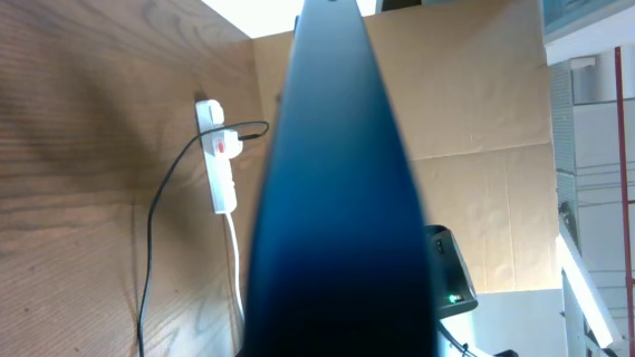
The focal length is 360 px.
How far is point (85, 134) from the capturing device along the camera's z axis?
0.375 metres

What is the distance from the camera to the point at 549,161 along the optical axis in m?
0.934

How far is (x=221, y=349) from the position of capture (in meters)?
0.624

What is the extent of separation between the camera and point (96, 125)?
391mm

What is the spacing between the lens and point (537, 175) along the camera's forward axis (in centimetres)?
94.5

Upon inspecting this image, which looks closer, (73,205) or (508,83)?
(73,205)

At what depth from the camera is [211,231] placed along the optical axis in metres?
0.636

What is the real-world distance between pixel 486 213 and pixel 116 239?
89.0 centimetres

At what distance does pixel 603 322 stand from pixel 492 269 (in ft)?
8.185

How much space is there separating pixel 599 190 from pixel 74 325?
3415mm

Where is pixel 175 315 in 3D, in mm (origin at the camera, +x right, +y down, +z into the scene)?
(-195, 188, 499)

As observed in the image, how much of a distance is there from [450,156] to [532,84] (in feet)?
0.886

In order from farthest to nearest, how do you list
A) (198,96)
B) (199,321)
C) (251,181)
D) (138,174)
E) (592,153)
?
(592,153)
(251,181)
(198,96)
(199,321)
(138,174)

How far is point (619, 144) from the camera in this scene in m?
2.681

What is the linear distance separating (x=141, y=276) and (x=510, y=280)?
0.943m

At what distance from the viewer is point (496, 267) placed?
99.4 centimetres

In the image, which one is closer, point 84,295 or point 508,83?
point 84,295

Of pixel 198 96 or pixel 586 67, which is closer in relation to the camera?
pixel 198 96

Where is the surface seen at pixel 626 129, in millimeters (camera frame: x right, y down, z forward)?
(2298, -361, 2652)

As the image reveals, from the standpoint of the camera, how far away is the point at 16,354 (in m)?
0.280

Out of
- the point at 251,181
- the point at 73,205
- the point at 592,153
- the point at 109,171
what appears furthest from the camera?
the point at 592,153

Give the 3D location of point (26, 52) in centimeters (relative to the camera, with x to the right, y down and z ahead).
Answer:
(-25.8, -11.1, 31.7)

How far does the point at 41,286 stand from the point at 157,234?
0.177 meters
